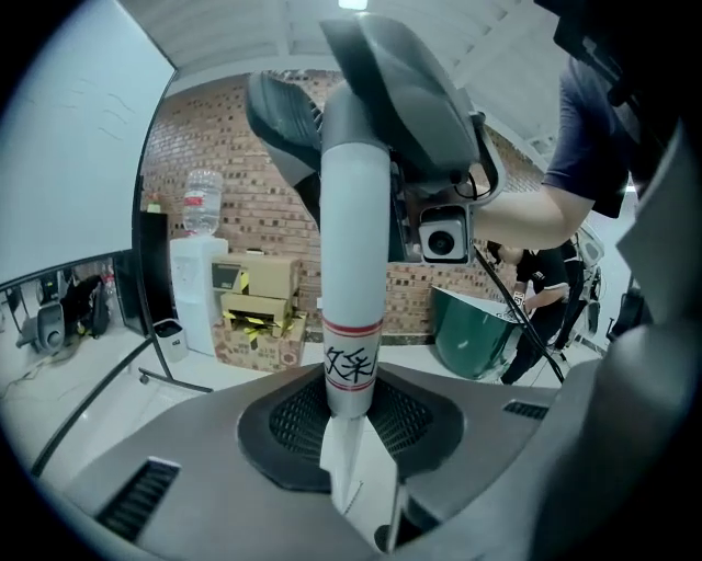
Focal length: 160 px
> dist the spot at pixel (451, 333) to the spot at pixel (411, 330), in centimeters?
45.6 cm
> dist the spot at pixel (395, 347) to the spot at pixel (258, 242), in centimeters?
152.9 cm
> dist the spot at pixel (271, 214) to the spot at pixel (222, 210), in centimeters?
43.6 cm
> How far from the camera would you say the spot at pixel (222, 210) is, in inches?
43.9 in
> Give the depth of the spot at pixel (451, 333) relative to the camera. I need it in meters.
1.069 m
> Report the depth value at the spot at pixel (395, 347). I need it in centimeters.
146.3 cm
